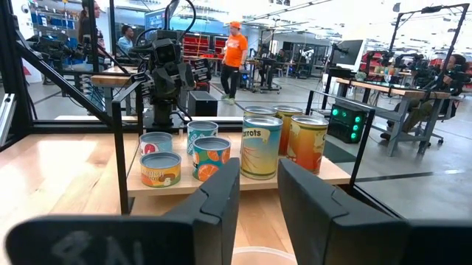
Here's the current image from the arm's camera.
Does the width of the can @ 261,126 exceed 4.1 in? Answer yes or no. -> No.
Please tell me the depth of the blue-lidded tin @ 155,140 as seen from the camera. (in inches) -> 18.7 in.
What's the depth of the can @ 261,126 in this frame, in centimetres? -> 38.6 cm.
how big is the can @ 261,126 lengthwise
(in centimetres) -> 11.0 cm.
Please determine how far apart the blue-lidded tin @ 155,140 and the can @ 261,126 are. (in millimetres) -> 224 mm.
